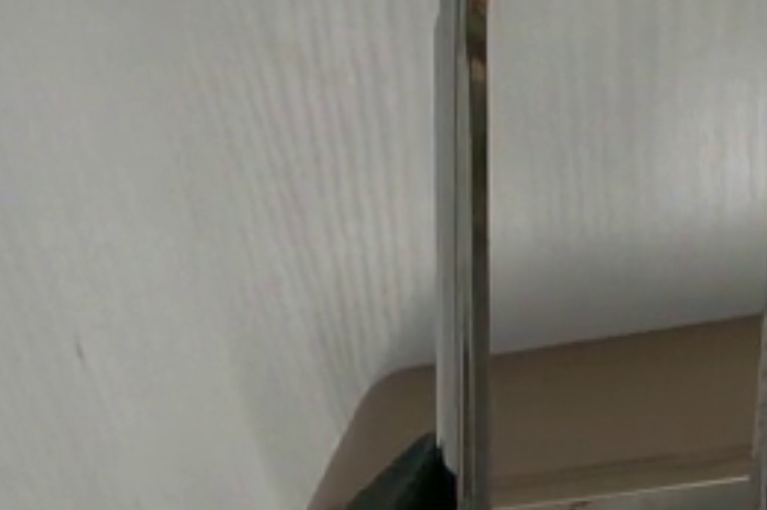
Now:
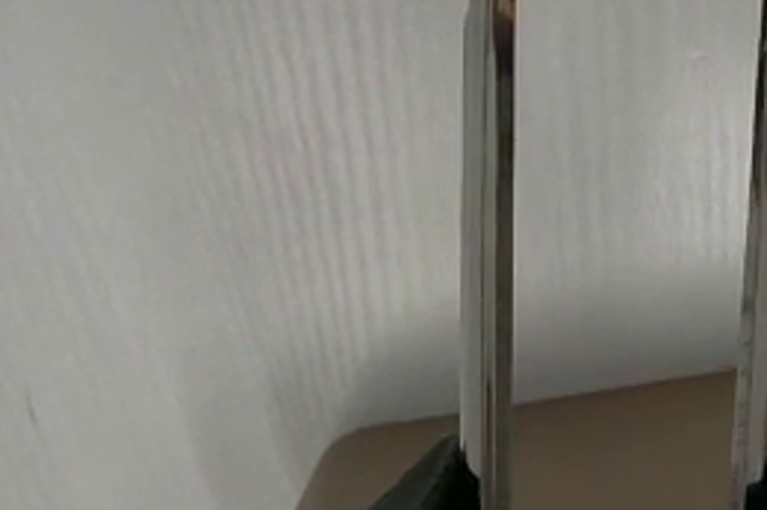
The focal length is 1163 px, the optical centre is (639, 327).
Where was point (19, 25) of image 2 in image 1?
out of view
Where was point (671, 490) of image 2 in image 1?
[715, 420]
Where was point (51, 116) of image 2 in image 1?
[109, 48]
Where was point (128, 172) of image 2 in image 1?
[182, 105]
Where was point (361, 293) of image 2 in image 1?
[408, 230]
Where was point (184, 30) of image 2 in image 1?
out of view
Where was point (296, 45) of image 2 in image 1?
out of view
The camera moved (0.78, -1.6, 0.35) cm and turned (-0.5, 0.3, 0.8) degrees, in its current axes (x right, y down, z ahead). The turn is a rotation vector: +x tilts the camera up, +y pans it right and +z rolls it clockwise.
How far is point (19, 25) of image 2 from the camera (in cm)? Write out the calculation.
In image 1: out of view, so can't triangulate
Depth ≈ 23.2 cm
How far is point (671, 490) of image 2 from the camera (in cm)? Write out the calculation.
In image 1: (715, 420)
Lens distortion: small
Corrected for the turn = (715, 420) rotated by (0.5, -0.3, -0.8) degrees = (710, 409)
Disparity in y = 409 - 490 = -81 px
Pixels from centre = 409 - 327 = 82 px
Depth = (focal length · move down - pixels from centre · move ahead) / disparity = (1163 · (-1.6) - 82 · 0.35) / (-81) = (-1860.8 - 28.7) / (-81) = -1889.5 / (-81) = 23.3 cm
